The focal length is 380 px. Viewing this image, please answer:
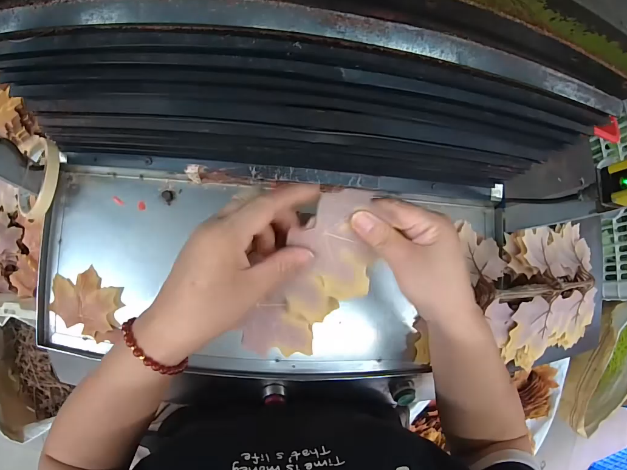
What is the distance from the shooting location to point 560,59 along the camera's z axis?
0.578 feet

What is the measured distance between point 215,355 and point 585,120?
1.311 ft

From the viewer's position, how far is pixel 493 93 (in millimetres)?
218

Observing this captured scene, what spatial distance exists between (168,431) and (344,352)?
279mm

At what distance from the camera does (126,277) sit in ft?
1.138

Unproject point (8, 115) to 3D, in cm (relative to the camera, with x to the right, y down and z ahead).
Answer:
(-49.8, -18.6, 43.5)

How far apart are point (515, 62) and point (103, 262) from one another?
40.0 cm

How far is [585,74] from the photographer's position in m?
0.183

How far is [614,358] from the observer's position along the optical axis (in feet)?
2.291

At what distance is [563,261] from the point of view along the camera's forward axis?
396 millimetres

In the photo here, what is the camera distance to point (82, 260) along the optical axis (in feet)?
1.117

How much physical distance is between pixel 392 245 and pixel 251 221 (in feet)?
0.343

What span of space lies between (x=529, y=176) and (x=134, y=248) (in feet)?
1.667

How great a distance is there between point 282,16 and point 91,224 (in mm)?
301

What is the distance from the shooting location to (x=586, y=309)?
41.2 centimetres

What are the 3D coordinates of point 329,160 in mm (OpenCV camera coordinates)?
(15, -69, 345)

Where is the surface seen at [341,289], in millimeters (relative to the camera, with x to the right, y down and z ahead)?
(23, 43, 298)

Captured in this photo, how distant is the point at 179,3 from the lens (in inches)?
6.08
